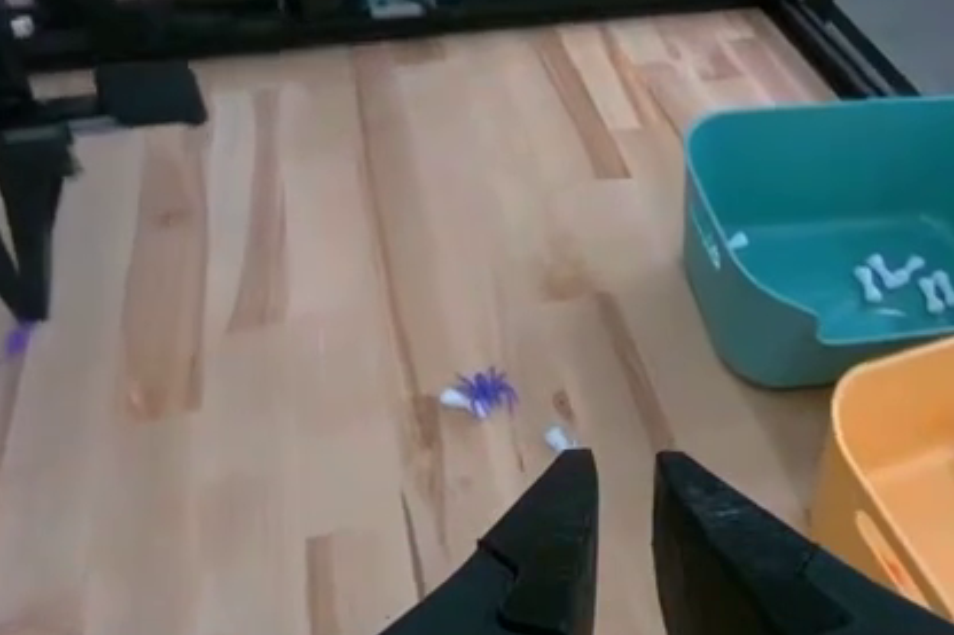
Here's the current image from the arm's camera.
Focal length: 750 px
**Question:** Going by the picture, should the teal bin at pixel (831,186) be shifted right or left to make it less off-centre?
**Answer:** left

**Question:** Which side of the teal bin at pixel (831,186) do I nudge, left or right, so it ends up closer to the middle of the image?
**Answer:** right

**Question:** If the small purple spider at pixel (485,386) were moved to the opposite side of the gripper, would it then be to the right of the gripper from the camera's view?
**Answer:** yes

